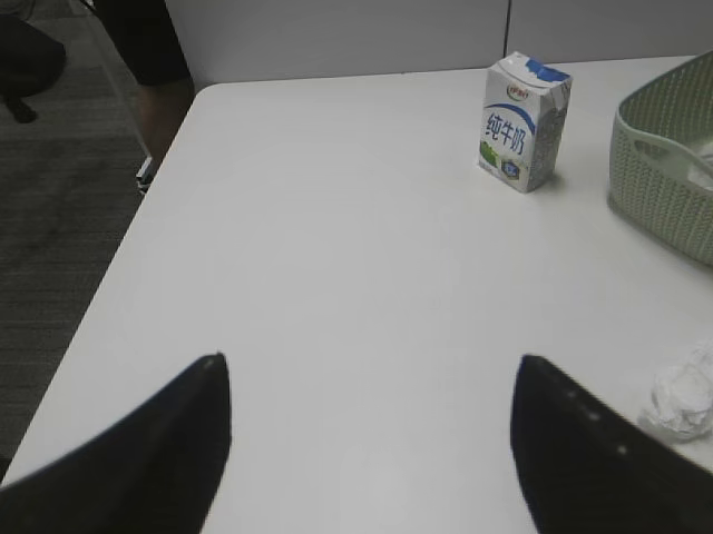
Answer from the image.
If the gripper were to line up with the wad at (681,389), would it shift left or right?
Right

By how much should the gripper move forward to bring its tips level with the wad at (681,389), in cm? No need to be exact. Write numbers in words.
Twenty centimetres

